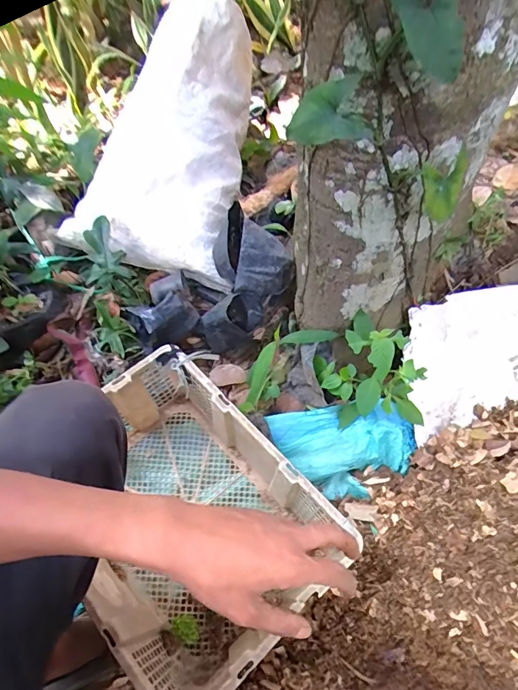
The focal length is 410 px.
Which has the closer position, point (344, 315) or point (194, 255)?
point (344, 315)

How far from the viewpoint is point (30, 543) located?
282 millimetres

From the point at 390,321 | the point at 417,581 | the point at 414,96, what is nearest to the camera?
the point at 414,96

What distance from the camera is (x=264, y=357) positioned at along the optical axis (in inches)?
30.51

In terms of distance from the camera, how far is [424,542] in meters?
0.625

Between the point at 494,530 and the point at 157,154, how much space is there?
3.268 ft

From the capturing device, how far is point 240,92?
1.167m

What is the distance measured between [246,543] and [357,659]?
461 millimetres

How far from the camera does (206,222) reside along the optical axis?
3.156 feet

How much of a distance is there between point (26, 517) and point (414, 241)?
25.57 inches

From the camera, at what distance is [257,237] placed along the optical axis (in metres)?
0.893

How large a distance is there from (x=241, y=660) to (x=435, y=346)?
64.5 cm

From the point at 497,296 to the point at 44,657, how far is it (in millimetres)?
955

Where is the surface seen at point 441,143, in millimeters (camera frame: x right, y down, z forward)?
(244, -263, 578)

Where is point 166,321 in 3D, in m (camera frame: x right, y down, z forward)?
(-0.186, -0.041, 0.844)

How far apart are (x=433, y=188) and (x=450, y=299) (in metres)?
0.367

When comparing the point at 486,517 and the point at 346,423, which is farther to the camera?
the point at 346,423

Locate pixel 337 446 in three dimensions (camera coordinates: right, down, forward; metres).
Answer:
(0.152, 0.199, 0.776)

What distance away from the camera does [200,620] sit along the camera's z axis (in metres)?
0.645

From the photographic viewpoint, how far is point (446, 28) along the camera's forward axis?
17.14 inches

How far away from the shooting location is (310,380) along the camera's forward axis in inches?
31.08

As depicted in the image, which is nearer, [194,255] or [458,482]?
[458,482]

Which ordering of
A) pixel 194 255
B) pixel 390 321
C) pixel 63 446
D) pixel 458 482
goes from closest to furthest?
pixel 63 446, pixel 458 482, pixel 390 321, pixel 194 255
